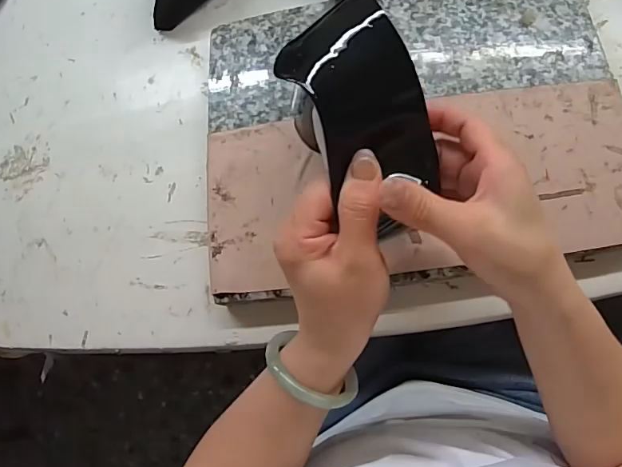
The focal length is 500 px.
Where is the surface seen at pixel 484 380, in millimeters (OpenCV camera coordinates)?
(165, 145, 443)

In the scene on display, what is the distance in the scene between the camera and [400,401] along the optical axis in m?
0.428

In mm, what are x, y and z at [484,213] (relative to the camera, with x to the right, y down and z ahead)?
(90, -10, 247)

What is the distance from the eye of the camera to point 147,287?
17.93 inches

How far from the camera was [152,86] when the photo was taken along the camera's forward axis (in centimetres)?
50.5

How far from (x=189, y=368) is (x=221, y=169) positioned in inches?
35.30

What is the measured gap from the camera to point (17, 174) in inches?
20.95

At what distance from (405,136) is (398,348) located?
0.942 feet

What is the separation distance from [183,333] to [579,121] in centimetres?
39.9

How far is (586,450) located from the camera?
0.946 feet

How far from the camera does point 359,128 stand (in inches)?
10.36

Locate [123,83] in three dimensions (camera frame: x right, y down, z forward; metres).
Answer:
(-0.216, -0.166, 0.517)

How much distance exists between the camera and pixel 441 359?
49.4 cm

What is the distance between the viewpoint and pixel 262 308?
0.426 m

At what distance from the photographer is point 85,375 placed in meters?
1.240
